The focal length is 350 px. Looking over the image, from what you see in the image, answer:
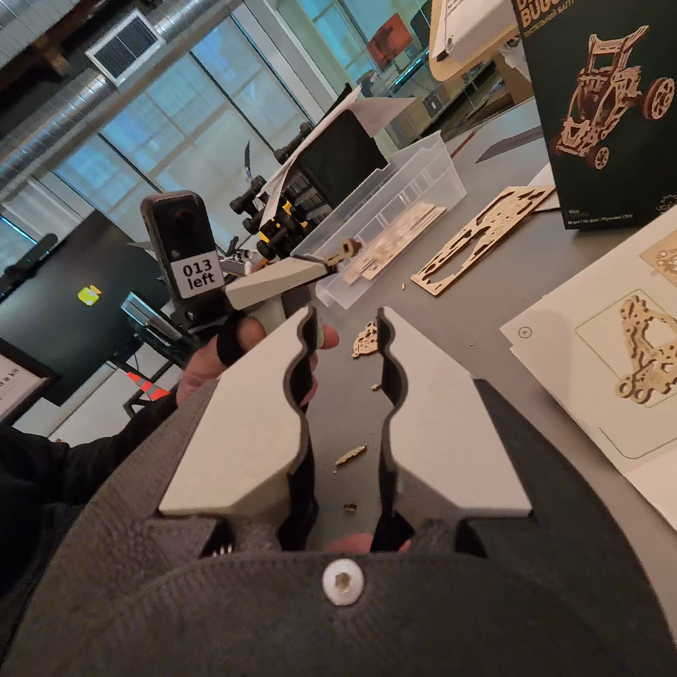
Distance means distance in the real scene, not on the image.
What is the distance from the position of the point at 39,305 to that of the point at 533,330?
4.148 m

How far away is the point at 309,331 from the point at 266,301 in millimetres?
88

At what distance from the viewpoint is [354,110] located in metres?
0.735

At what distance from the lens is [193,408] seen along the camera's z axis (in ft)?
0.280

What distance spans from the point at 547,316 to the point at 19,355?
0.891 metres

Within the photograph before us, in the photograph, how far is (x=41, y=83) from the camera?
11.601 feet

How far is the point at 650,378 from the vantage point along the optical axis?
0.154m

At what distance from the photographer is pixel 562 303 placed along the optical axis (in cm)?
17.7

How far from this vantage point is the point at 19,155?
3463 mm

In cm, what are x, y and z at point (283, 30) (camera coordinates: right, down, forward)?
(-64.8, -374.5, 428.1)

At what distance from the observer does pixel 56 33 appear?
3211 millimetres

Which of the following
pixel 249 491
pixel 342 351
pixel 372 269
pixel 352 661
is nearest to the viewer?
pixel 352 661

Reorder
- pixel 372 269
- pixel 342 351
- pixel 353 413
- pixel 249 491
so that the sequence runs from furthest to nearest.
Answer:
1. pixel 372 269
2. pixel 342 351
3. pixel 353 413
4. pixel 249 491

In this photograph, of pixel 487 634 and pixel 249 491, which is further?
pixel 249 491

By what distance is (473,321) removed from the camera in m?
0.312

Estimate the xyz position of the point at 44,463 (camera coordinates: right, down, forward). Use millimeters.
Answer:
(-285, 122, 344)

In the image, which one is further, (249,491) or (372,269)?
(372,269)

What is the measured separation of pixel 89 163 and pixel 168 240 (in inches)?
209.75

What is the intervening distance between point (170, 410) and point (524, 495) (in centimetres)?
33.4

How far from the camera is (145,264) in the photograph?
3.466 meters

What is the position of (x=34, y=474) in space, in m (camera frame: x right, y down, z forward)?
(-0.281, 0.126, 0.328)

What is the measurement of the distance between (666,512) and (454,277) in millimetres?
283

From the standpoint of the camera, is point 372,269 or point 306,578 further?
point 372,269
